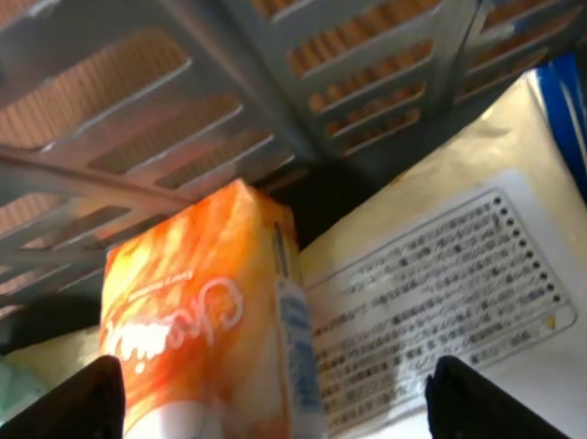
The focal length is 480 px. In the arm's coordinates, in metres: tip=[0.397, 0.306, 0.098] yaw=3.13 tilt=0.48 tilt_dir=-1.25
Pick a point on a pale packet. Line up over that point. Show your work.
Pale packet: pixel (460, 304)
Spot straight below the gripper: (269, 381)
Gap right in the image ≈ 0.042 m
Gap up in the image ≈ 0.014 m
Image right, in the arm's axes = (cos(yaw), sin(yaw)) = (cos(3.13), sin(3.13)) = (-1.000, 0.012)
Image up, in the arm's axes = (-sin(yaw), cos(yaw)) = (-0.012, -1.000)
Move = gap right × image right + gap up × image up = 0.042 × (-1.000, 0.012) + 0.014 × (-0.012, -1.000) = (-0.042, -0.013) m
New position = tip + move = (0.397, 0.306) + (-0.042, -0.013) = (0.355, 0.293) m
Distance to move = √((-0.042)² + (-0.013)²) = 0.044 m
Already lined up (within 0.02 m)? 0.044 ≥ 0.02, so no
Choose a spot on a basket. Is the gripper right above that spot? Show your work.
Basket: pixel (167, 53)
Spot straight below the gripper: (269, 381)
Gap right in the image ≈ -0.005 m
Gap up in the image ≈ 0.053 m
Image right, in the arm's axes = (cos(yaw), sin(yaw)) = (cos(3.13), sin(3.13)) = (-1.000, 0.012)
Image up, in the arm's axes = (-sin(yaw), cos(yaw)) = (-0.012, -1.000)
Move = gap right × image right + gap up × image up = -0.005 × (-1.000, 0.012) + 0.053 × (-0.012, -1.000) = (0.004, -0.053) m
New position = tip + move = (0.397, 0.306) + (0.004, -0.053) = (0.401, 0.253) m
Distance to move = √(0.004² + (-0.053)²) = 0.053 m
Lined up (within 0.02 m)? 0.053 ≥ 0.02, so no
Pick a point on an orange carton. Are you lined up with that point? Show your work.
Orange carton: pixel (188, 320)
Spot straight below the gripper: (269, 381)
Gap right in the image ≈ -0.019 m
Gap up in the image ≈ 0.011 m
Image right, in the arm's axes = (cos(yaw), sin(yaw)) = (cos(3.13), sin(3.13)) = (-1.000, 0.012)
Image up, in the arm's axes = (-sin(yaw), cos(yaw)) = (-0.012, -1.000)
Move = gap right × image right + gap up × image up = -0.019 × (-1.000, 0.012) + 0.011 × (-0.012, -1.000) = (0.019, -0.011) m
New position = tip + move = (0.397, 0.306) + (0.019, -0.011) = (0.416, 0.295) m
Distance to move = √(0.019² + (-0.011)²) = 0.022 m
Lined up (within 0.02 m)? 0.022 ≥ 0.02, so no
